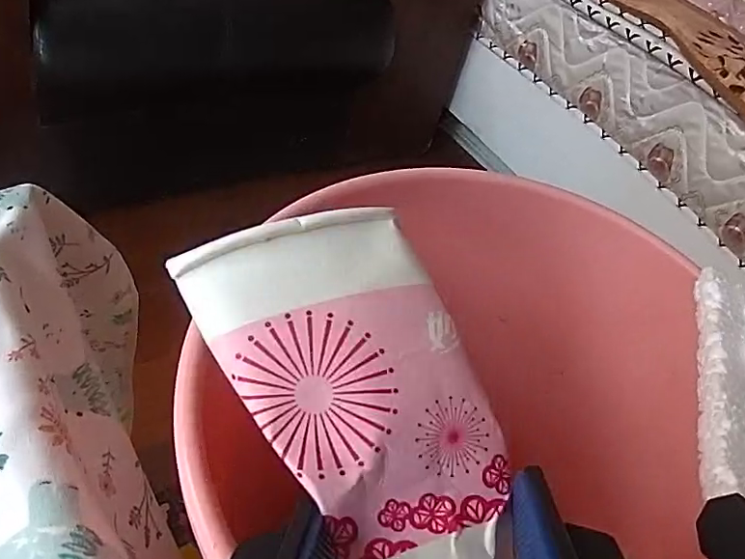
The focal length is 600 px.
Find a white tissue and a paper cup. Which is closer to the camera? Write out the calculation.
White tissue: at (735, 354), depth ≈ 17.3 cm
Paper cup: at (323, 320), depth ≈ 11.5 cm
Depths: 11.5 < 17.3
Answer: paper cup
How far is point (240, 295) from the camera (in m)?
0.11
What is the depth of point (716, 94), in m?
0.66
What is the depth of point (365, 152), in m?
1.07
